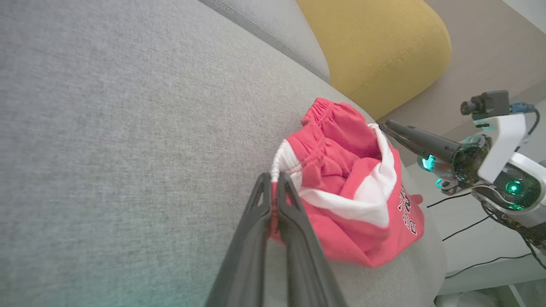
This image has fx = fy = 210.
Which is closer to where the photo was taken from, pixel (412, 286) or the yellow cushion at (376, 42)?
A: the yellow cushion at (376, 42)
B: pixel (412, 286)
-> B
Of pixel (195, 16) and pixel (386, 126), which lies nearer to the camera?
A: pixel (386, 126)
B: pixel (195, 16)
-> B
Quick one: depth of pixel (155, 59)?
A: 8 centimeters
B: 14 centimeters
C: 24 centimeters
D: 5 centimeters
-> B
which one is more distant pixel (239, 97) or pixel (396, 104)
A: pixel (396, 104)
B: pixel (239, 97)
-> A
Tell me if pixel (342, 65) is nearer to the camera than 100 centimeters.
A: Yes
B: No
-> A
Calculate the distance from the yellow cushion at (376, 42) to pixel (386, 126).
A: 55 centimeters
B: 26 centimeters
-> A
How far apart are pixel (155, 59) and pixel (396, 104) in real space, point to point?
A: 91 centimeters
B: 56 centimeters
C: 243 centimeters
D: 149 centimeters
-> A
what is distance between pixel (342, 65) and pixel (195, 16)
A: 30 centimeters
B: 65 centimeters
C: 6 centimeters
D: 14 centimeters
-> B
